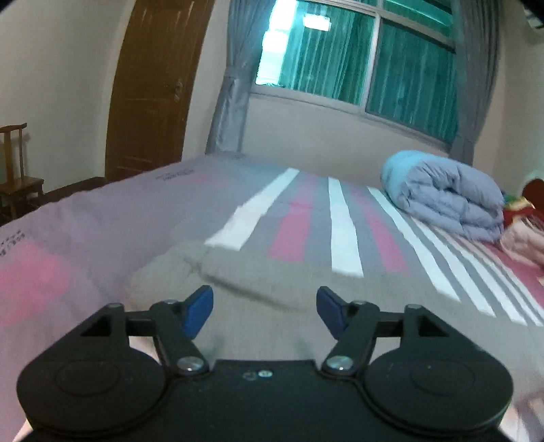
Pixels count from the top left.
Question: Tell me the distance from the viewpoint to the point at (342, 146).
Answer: Its depth is about 148.3 cm.

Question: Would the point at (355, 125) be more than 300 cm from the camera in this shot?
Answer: No

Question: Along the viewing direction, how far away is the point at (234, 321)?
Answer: I'd say 21.4 cm.

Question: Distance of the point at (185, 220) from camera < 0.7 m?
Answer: Yes

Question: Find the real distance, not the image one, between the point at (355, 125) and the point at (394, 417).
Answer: approx 166.4 cm

